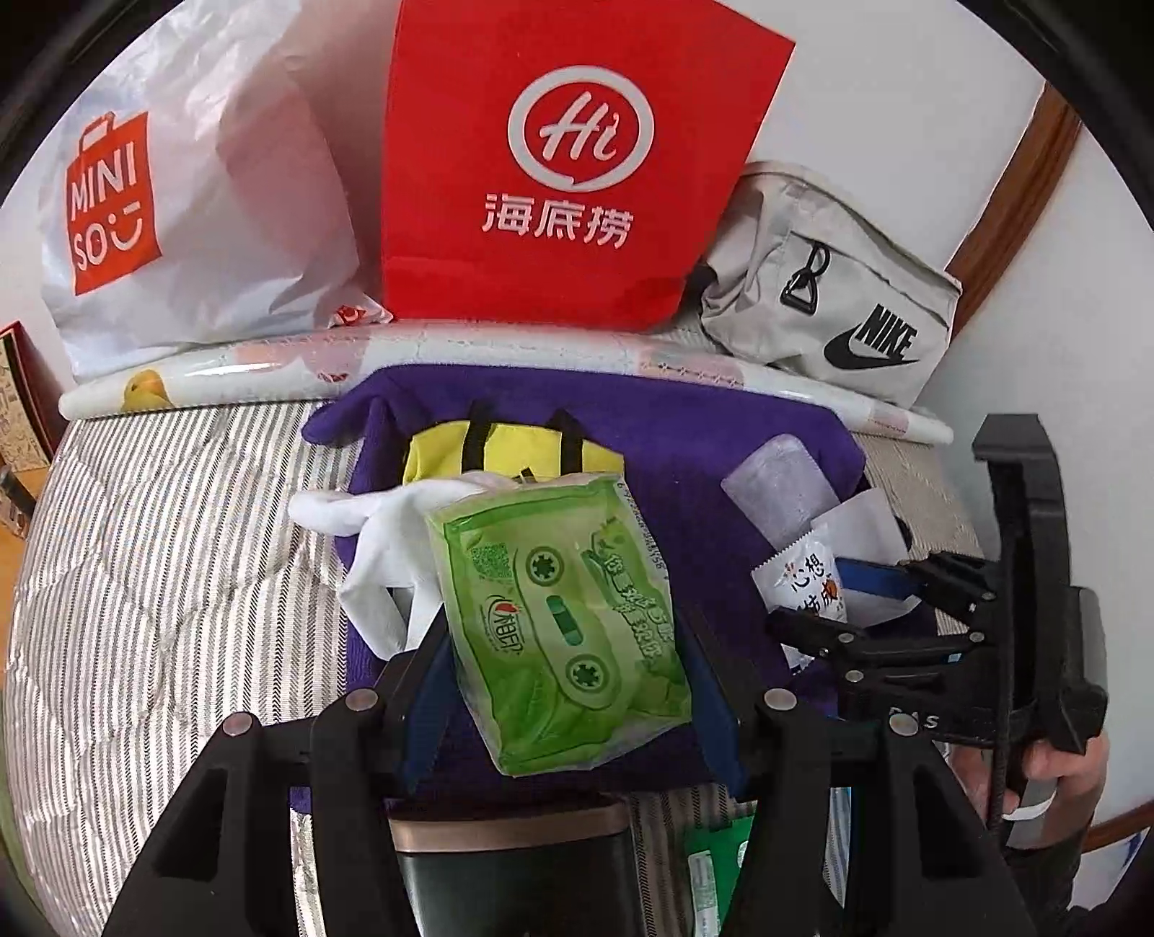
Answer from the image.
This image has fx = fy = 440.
Input: Cropping away the upper part of the picture bit by bit, which of the grey pouch or the green tissue pack is the last to remain?
A: the green tissue pack B: the grey pouch
Output: A
Input: If you pull the grey pouch toward the centre of the photo, on which side of it are you, right or left?
A: left B: right
Output: A
Input: From the camera's view, is it untrue that the patterned roll is not to the left of the grey pouch?
A: no B: yes
Output: B
